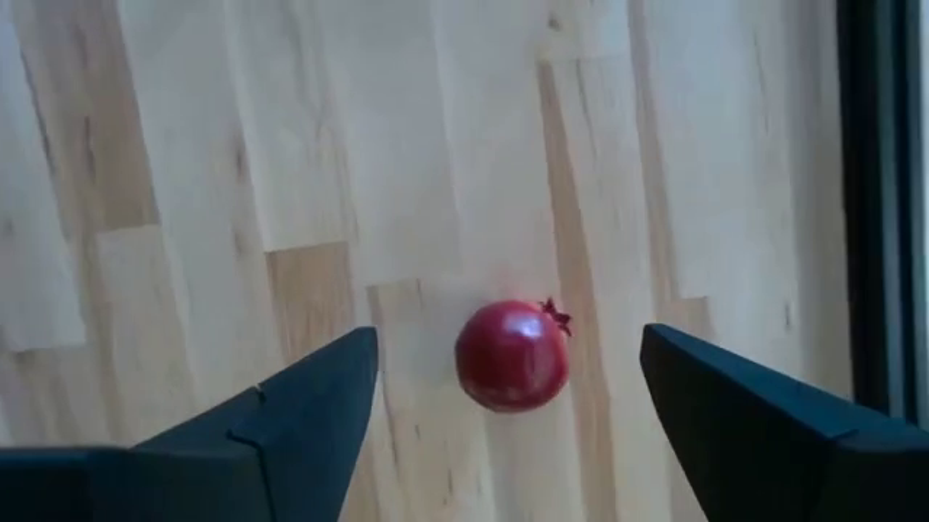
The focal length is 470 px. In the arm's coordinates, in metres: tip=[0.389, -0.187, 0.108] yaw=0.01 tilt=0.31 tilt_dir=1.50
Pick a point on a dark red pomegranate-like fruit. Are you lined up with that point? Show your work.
Dark red pomegranate-like fruit: at (511, 350)
Spot straight below the gripper: (490, 289)
Gap right in the picture ≈ 0.007 m
Gap up in the picture ≈ -0.022 m
Picture right, in the arm's axes = (cos(yaw), sin(yaw)) = (cos(0.01), sin(0.01)) = (1.000, 0.010)
Picture up, in the arm's axes = (-sin(yaw), cos(yaw)) = (-0.010, 1.000)
Move = gap right × picture right + gap up × picture up = 0.007 × (1.000, 0.010) + (-0.022) × (-0.010, 1.000) = (0.007, -0.022) m
Goal = tip + move = (0.389, -0.187) + (0.007, -0.022) = (0.396, -0.209) m
Distance to move = √(0.007² + (-0.022)²) = 0.023 m
Lined up (within 0.02 m)? 0.023 ≥ 0.02, so no
